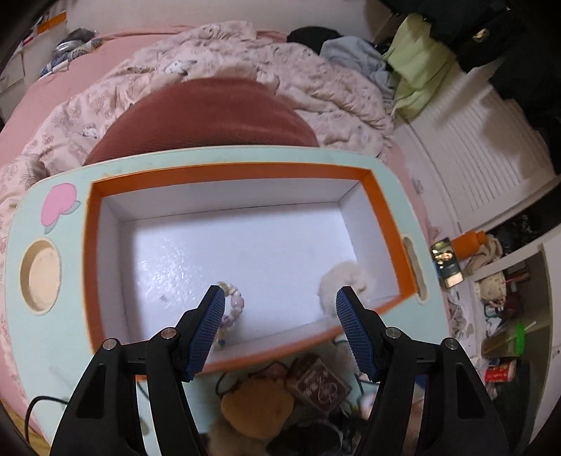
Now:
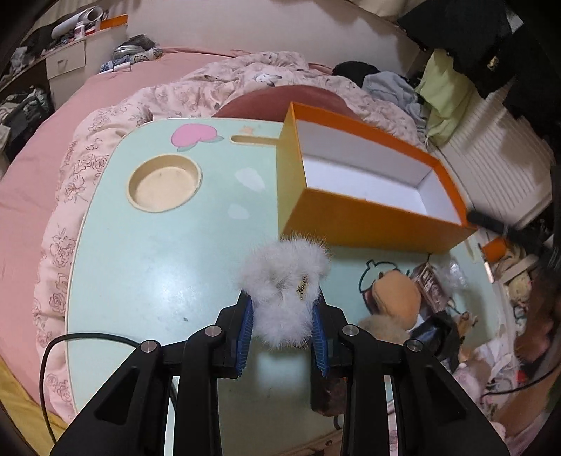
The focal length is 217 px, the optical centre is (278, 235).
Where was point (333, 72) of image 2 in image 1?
[287, 38]
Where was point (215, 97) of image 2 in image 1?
[130, 96]
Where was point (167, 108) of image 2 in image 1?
[78, 125]
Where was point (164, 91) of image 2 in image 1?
[77, 103]
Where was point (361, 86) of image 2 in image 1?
[319, 53]
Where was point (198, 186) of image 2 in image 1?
[59, 283]
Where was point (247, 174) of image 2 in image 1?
hidden
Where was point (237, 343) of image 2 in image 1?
on the gripper
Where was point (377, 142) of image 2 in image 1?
[261, 175]
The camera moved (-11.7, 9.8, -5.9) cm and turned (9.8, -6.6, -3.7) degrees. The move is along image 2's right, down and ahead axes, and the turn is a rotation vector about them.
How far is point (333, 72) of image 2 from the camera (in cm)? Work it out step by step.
In image 1: (287, 38)
Lens distortion: too large to triangulate
Estimated depth ≈ 96.6 cm
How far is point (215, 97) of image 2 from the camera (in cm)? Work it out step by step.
In image 1: (130, 96)
Lens distortion: too large to triangulate
Estimated depth ≈ 50.2 cm
